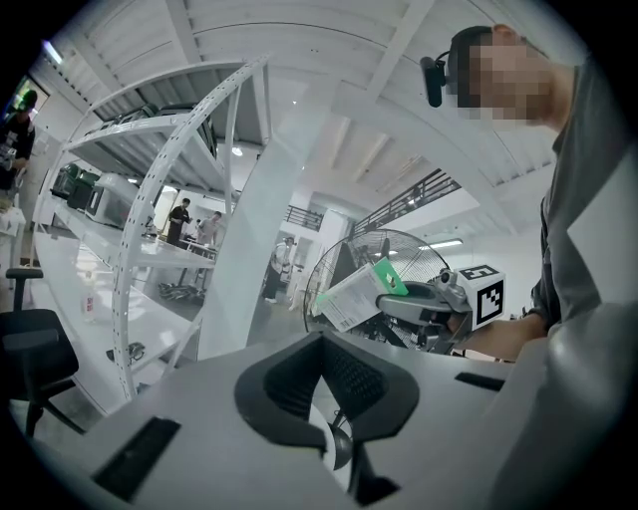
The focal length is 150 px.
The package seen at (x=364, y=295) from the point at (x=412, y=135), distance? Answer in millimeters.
About 1819 millimeters.
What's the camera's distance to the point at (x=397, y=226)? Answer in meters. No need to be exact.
About 3.53 meters from the camera.
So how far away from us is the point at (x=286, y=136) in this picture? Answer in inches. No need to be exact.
31 inches.
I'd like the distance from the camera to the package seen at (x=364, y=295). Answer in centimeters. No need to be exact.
Somewhere near 21 centimeters.
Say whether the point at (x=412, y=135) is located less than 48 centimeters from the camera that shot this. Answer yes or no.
No
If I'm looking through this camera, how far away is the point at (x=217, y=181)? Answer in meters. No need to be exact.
0.68 meters or so.
